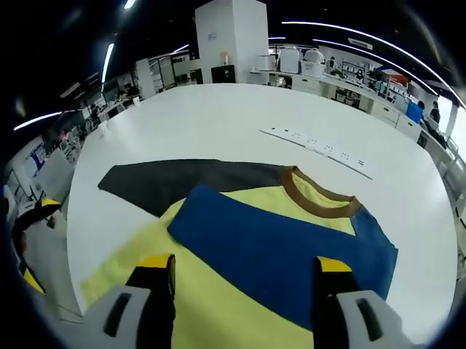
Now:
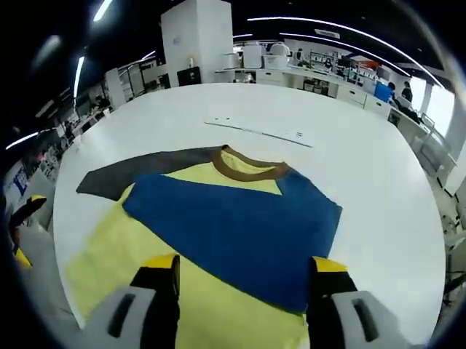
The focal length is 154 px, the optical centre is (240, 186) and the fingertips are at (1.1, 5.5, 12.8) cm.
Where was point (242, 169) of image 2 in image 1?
[317, 200]
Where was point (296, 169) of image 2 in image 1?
[364, 206]
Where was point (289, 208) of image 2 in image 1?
[362, 251]
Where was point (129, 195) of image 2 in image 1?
[178, 216]
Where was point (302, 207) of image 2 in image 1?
[372, 251]
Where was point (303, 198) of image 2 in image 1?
[372, 241]
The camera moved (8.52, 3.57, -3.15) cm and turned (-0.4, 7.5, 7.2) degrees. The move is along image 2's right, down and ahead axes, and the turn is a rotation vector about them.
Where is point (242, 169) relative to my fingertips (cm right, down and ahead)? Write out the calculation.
Match in image 1: (317, 200)
Lens distortion: too large to triangulate
Estimated depth ≈ 25.1 cm
Right of the camera ≈ 0.2 cm
Down from the camera ≈ -2.9 cm
From the fingertips = (right, down, depth) − fingertips = (0.2, -2.9, 25.1) − (1.1, 5.5, 12.8) = (-0.9, -8.4, 12.3) cm
Between the fingers? no
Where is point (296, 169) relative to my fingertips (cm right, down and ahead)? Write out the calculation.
Match in image 1: (364, 206)
Lens distortion: too large to triangulate
Estimated depth ≈ 25.1 cm
Right of the camera ≈ 9.6 cm
Down from the camera ≈ -2.9 cm
From the fingertips = (right, down, depth) − fingertips = (9.6, -2.9, 25.1) − (1.1, 5.5, 12.8) = (8.5, -8.4, 12.3) cm
Between the fingers? no
